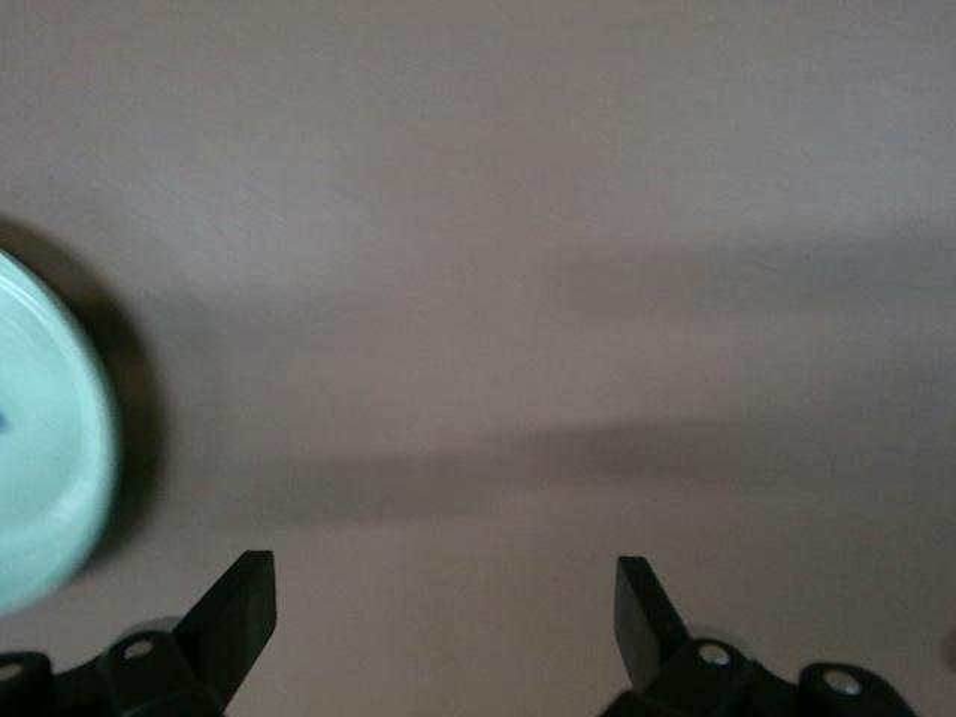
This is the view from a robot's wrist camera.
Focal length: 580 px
how far till the fingertips are even with the mint green plate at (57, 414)
I need it in inches. Number only.
4.6
The mint green plate — how much sideways and how much up or down to line up? I need it in inches.
left: 7.7, up: 1.1
